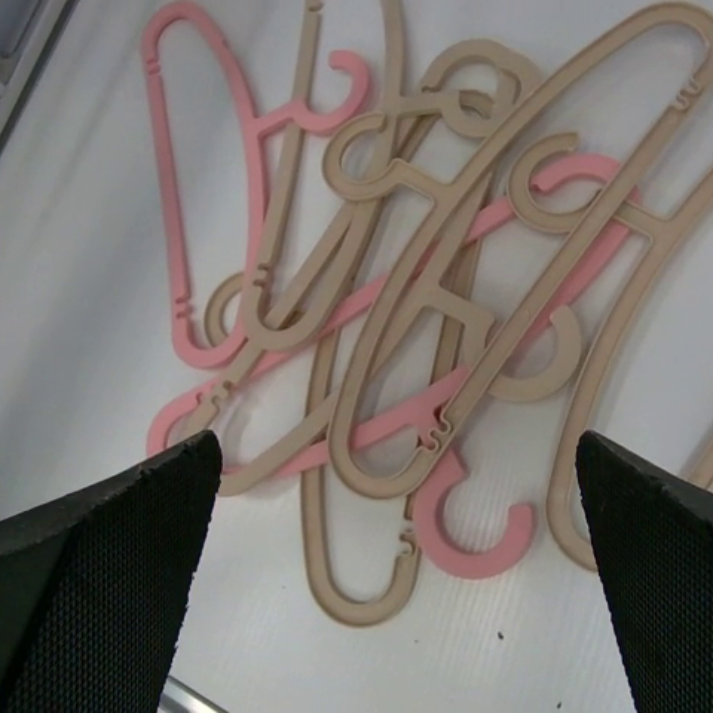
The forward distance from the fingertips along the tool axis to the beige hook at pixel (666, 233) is 23 cm.
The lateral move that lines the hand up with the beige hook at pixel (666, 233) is 18 cm to the right.
